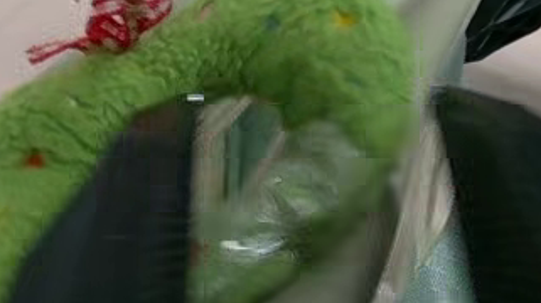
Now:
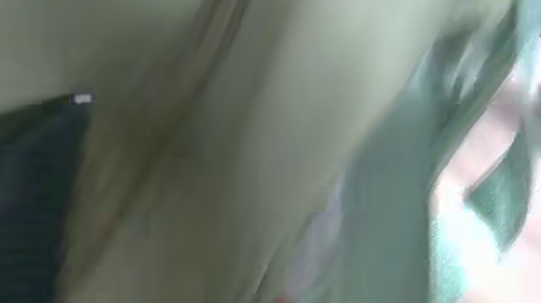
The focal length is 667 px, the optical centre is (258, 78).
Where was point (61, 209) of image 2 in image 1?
on the gripper
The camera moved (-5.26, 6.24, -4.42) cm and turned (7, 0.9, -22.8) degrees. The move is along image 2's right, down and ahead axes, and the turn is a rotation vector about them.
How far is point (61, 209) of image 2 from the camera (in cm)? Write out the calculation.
Match in image 1: it moves with the camera, so can't triangulate
Estimated depth ~ 8.4 cm
